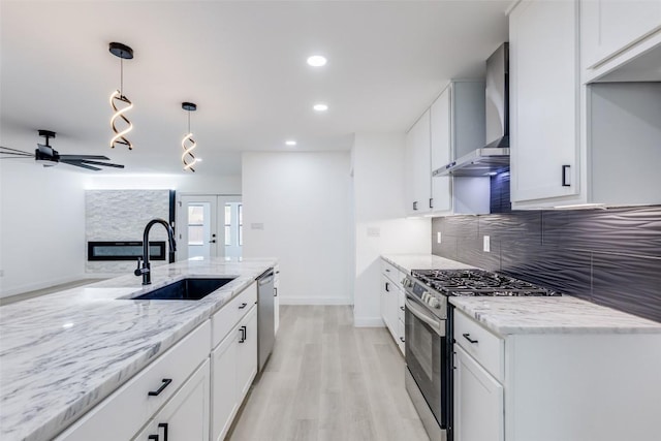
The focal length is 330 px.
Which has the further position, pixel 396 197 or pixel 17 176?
pixel 17 176

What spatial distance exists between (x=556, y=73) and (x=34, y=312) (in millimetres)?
2526

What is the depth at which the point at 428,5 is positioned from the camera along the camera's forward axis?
6.05 ft

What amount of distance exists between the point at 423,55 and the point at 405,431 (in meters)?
2.58

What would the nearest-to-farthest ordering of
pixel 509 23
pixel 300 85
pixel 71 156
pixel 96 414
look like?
pixel 96 414 < pixel 509 23 < pixel 300 85 < pixel 71 156

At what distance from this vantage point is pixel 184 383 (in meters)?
1.36

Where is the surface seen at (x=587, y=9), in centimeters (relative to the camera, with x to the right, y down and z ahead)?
(99, -81, 127)

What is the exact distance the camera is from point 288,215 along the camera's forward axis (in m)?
5.56

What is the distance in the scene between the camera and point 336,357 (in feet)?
10.9

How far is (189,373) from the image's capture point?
141 centimetres

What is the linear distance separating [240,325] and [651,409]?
2083 millimetres

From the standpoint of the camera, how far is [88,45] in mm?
2244

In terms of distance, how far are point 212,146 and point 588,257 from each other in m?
4.95

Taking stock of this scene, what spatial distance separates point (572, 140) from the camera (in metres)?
1.34

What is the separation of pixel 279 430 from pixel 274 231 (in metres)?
3.63

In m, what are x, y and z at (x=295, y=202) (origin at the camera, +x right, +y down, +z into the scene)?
(-0.58, -0.30, 5.57)

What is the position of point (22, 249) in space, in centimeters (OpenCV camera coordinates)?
(-602, 57, 646)

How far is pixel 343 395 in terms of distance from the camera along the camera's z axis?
2.61 meters

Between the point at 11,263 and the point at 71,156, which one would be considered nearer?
the point at 71,156

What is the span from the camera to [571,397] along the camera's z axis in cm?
126

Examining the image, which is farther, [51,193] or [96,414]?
[51,193]

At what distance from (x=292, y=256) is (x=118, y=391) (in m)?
4.66

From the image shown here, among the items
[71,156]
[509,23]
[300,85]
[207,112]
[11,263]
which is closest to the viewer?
[509,23]
